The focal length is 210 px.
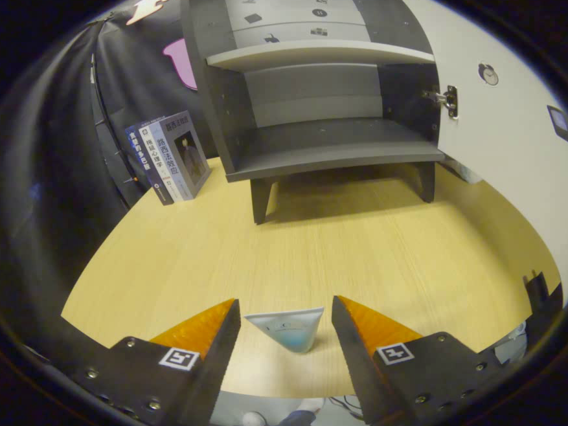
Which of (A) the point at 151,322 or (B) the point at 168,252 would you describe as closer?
(A) the point at 151,322

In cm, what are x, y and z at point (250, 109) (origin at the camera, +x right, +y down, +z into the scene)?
(-8.3, -29.4, 46.1)

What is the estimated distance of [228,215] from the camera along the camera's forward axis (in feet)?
1.454

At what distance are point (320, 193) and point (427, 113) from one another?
298mm

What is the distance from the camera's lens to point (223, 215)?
447mm

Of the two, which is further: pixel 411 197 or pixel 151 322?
pixel 411 197

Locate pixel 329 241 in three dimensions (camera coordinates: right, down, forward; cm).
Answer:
(7.4, 5.2, 33.3)

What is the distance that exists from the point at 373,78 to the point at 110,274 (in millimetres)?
869

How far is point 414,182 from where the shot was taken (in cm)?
42.3

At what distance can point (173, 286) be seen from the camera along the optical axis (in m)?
0.306

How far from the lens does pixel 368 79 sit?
16.74 inches

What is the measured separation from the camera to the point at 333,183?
1.535ft

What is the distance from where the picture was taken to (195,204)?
0.511m

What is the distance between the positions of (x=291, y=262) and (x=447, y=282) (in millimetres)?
241

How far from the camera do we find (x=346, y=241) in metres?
0.325

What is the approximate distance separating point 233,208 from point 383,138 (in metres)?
0.350

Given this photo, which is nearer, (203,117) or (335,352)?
(335,352)
